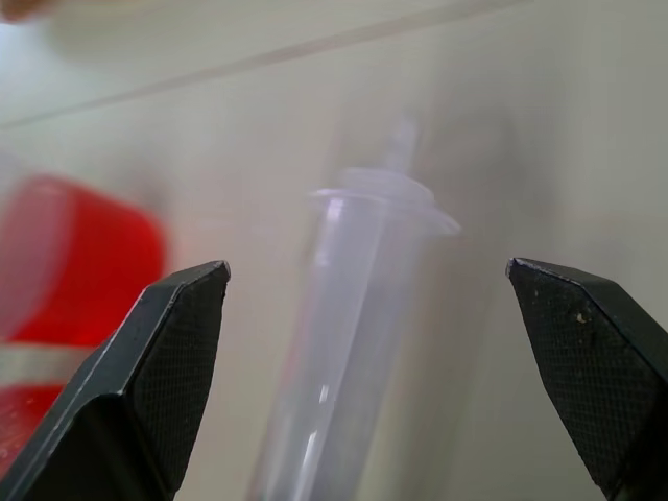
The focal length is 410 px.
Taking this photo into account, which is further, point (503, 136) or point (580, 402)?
point (503, 136)

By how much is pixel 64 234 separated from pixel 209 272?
5.54 inches

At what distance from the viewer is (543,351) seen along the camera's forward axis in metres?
0.09

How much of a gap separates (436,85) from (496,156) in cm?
4.5

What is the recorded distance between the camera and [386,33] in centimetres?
19.7

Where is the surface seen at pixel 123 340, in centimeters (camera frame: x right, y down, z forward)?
(-3.2, 1.4, 6.3)

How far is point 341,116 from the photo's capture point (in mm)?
189

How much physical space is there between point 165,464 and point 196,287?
0.098 ft

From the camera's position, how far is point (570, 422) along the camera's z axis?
0.248ft

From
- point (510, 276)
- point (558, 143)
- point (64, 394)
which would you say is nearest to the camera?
point (64, 394)

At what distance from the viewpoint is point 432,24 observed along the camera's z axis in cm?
18.7

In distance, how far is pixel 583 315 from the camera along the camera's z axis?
7.1 cm

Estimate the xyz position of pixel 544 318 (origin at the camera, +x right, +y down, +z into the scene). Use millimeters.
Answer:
(44, 14, 84)

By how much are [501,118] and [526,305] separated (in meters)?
0.09

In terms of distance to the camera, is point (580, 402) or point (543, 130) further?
point (543, 130)

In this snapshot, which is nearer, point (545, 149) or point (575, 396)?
point (575, 396)

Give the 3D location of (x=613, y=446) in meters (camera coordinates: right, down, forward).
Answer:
(0.045, 0.031, 0.065)

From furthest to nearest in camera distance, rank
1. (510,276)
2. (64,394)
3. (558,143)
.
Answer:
(558,143) > (510,276) > (64,394)

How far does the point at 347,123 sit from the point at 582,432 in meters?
0.15

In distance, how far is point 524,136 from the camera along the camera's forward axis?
0.15 metres

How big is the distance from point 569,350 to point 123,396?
2.94 inches

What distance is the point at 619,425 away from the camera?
0.06 metres

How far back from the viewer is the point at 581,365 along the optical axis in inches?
2.83
